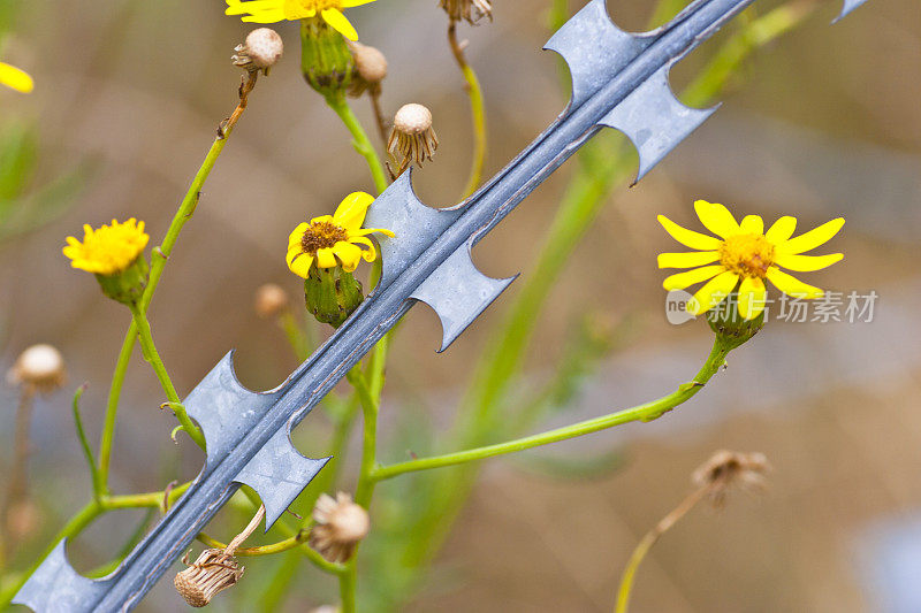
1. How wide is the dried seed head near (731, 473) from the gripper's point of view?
0.8 cm
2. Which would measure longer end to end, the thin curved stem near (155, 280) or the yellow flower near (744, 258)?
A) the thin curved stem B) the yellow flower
A)
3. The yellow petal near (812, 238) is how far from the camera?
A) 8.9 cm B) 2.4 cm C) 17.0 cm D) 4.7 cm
C)
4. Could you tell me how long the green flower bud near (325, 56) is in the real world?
1.1 cm
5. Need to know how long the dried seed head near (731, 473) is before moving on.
1.2 cm
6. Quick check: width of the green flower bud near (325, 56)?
0.7 cm
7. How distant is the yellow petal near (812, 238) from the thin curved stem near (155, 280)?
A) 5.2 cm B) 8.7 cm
B)
